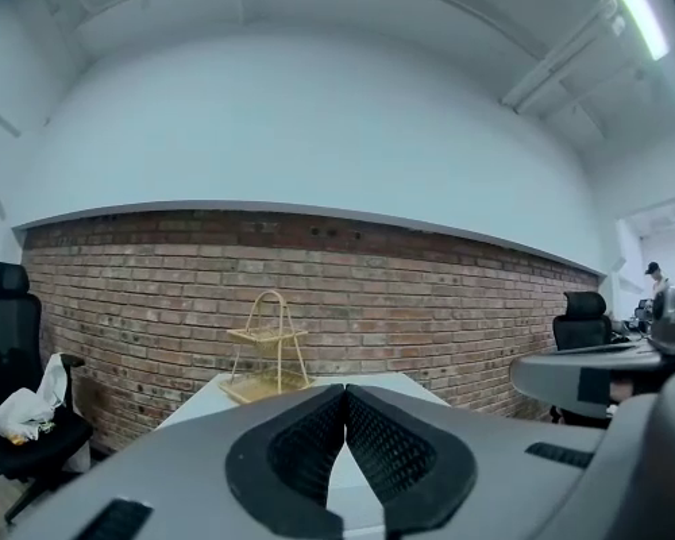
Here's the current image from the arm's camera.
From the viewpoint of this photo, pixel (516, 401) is 93.1 cm away.
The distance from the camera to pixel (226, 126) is 76.3 cm.
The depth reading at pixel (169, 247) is 77.4 cm.
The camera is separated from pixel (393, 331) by 87.1 cm.
